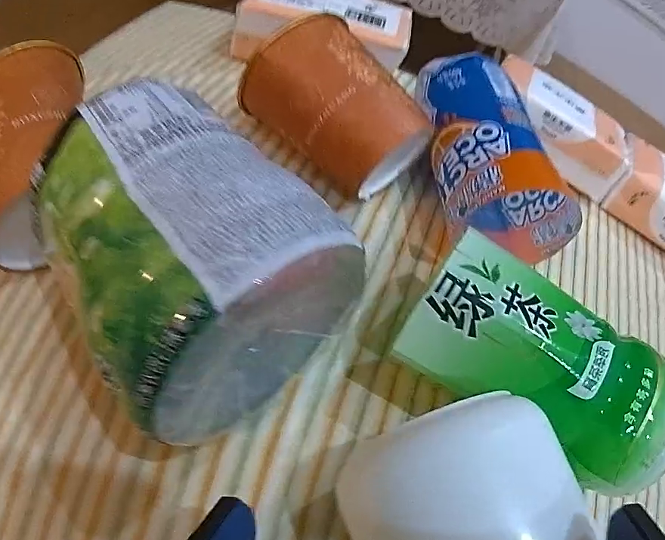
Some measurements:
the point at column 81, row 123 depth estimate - 5.2 inches
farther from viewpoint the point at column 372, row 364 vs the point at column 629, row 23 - the point at column 629, row 23
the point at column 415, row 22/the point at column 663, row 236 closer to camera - the point at column 663, row 236
